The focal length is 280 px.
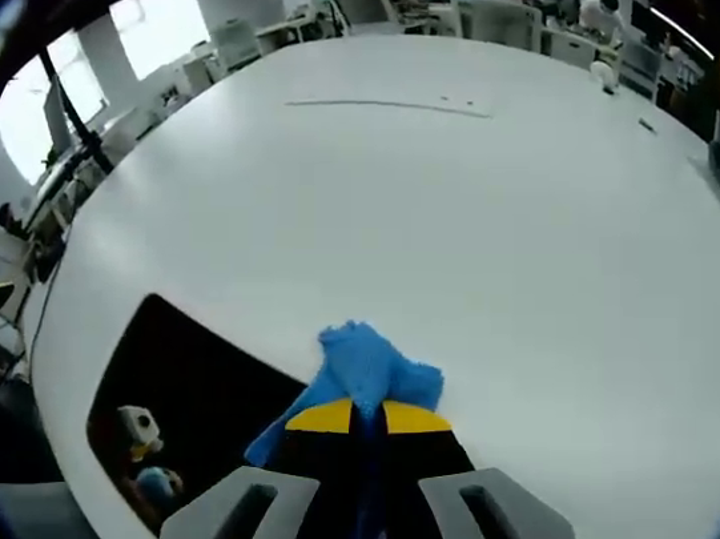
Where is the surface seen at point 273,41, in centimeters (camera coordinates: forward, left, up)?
(252.4, 105.6, 285.5)

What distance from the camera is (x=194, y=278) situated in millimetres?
194

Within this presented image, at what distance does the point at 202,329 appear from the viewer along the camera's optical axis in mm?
162

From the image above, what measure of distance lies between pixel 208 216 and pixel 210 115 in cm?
34.8

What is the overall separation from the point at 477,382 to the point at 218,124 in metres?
0.492

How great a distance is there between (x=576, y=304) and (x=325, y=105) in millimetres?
363

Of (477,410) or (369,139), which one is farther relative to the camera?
(369,139)

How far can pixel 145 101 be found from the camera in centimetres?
292.0

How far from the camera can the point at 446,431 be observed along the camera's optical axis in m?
0.079

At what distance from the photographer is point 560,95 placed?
0.320 m

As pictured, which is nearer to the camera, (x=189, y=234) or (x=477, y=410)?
(x=477, y=410)

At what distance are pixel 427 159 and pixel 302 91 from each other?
0.983 feet

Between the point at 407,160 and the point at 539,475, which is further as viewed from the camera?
the point at 407,160

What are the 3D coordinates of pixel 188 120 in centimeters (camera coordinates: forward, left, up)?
(46.0, 36.7, 32.5)

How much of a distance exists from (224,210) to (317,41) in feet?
2.962

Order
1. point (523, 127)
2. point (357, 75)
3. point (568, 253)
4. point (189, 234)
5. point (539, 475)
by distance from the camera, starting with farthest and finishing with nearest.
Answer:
point (357, 75)
point (523, 127)
point (189, 234)
point (568, 253)
point (539, 475)

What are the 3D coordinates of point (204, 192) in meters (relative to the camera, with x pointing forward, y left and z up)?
(0.262, 0.167, 0.085)

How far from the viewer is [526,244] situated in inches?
6.62

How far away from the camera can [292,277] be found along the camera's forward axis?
18.0cm

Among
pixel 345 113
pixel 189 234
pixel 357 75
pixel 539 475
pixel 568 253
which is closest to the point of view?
pixel 539 475

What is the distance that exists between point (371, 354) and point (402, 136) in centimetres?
22.6

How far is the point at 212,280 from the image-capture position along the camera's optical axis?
0.623 feet

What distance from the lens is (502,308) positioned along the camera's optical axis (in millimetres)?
147
